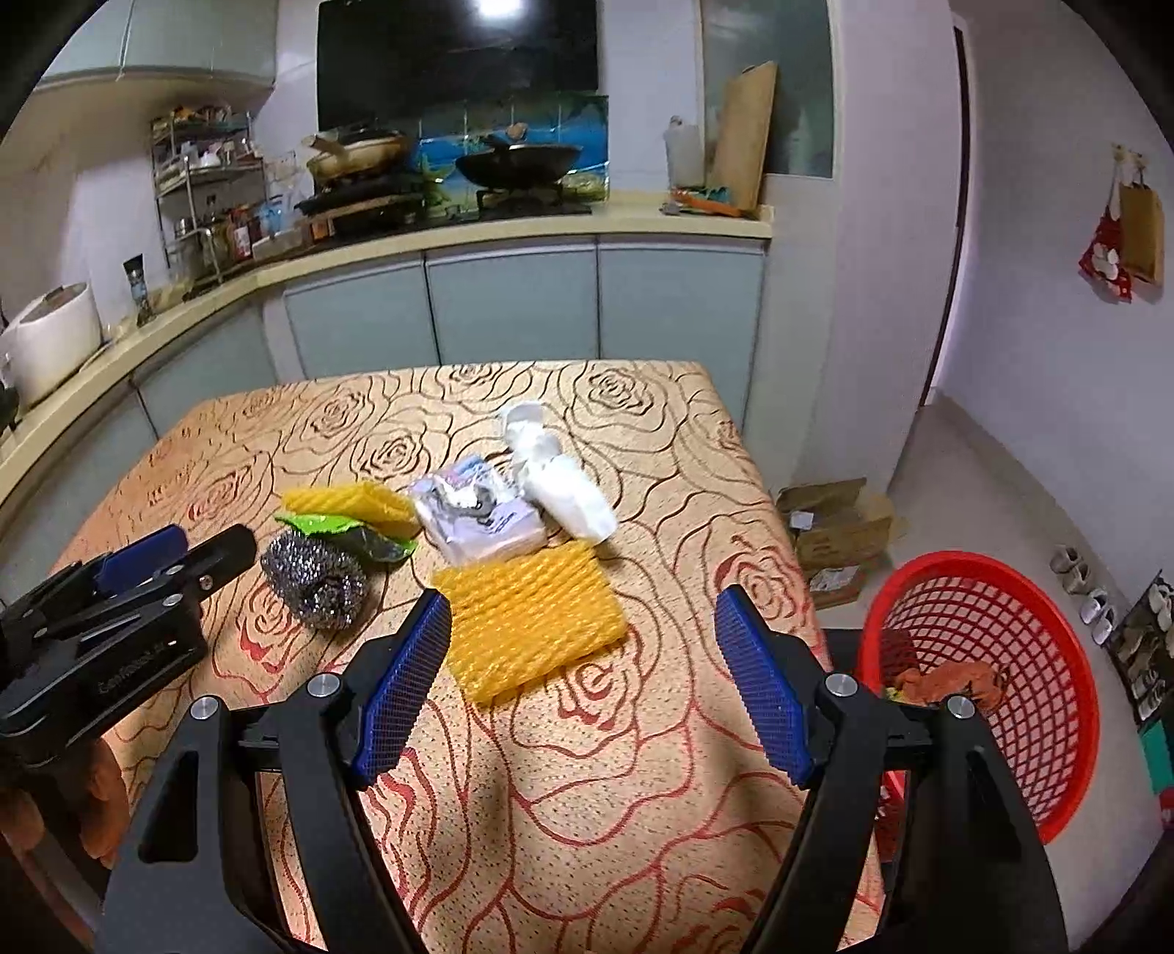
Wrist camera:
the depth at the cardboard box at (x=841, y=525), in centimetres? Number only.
90.4

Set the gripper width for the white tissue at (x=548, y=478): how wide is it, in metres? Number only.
0.033

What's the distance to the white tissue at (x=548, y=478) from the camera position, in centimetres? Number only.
22.6

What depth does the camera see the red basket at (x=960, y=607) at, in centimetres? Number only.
23.1

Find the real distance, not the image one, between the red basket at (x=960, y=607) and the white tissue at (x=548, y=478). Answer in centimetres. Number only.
30.3

